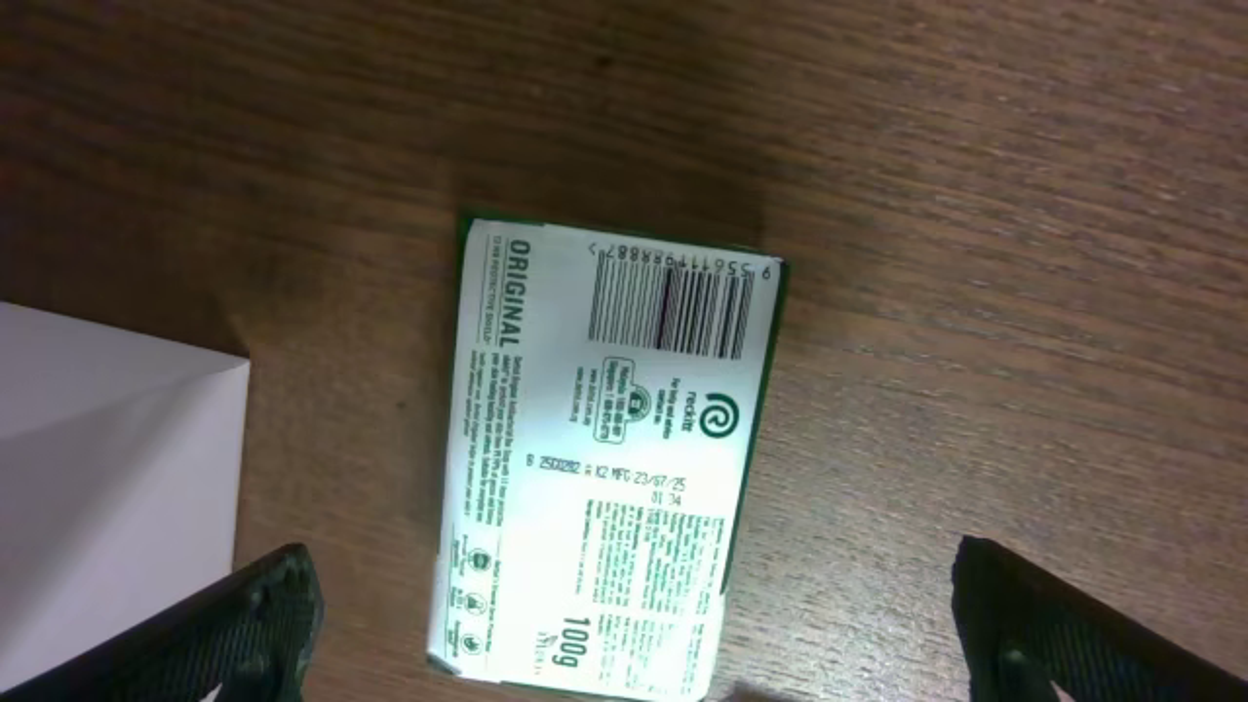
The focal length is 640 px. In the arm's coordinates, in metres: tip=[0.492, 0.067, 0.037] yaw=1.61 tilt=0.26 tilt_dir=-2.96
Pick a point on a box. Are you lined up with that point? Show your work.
Box: pixel (617, 330)
Where the gripper would land: (621, 529)
Gap right in the picture ≈ -0.001 m
Gap up in the picture ≈ 0.036 m
Picture right, in the arm's axes = (cos(yaw), sin(yaw)) = (cos(1.61), sin(1.61)) = (-0.039, 0.999)
Picture up, in the arm's axes = (-sin(yaw), cos(yaw)) = (-0.999, -0.039)
Move = gap right × picture right + gap up × picture up = -0.001 × (-0.039, 0.999) + 0.036 × (-0.999, -0.039) = (-0.036, -0.002) m
Goal = tip + move = (0.492, 0.067) + (-0.036, -0.002) = (0.456, 0.065) m
Distance to move = √((-0.036)² + (-0.002)²) = 0.036 m
Lined up (within 0.02 m)? 0.036 ≥ 0.02, so no
